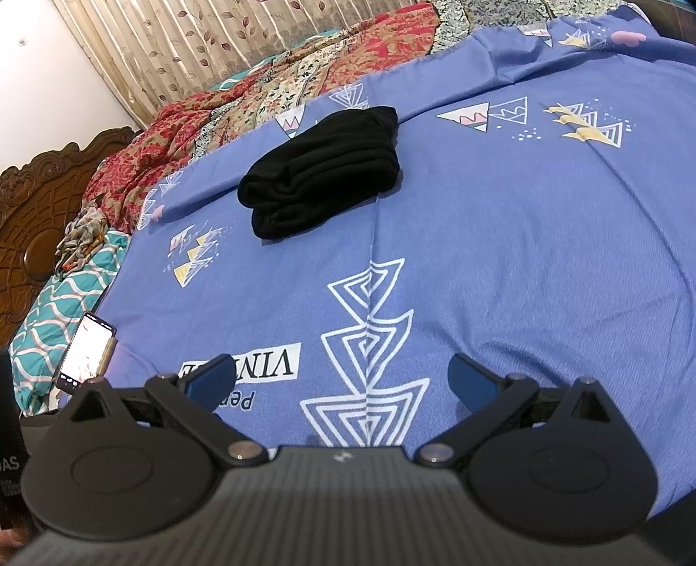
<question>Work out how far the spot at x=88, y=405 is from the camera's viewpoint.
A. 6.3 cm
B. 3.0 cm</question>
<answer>A</answer>
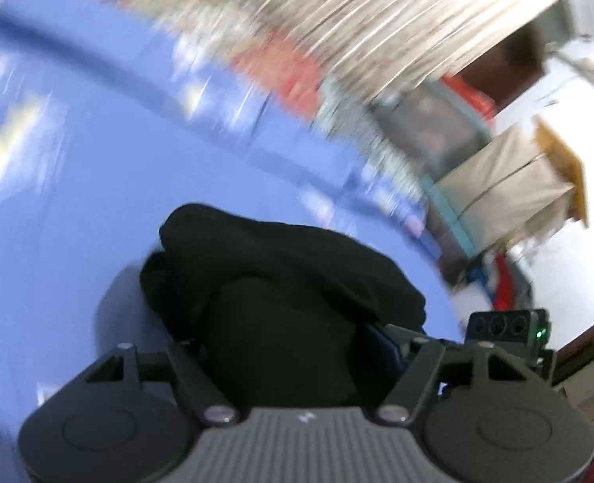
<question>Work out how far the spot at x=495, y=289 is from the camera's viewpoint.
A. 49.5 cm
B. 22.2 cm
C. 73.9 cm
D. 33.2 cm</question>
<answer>C</answer>
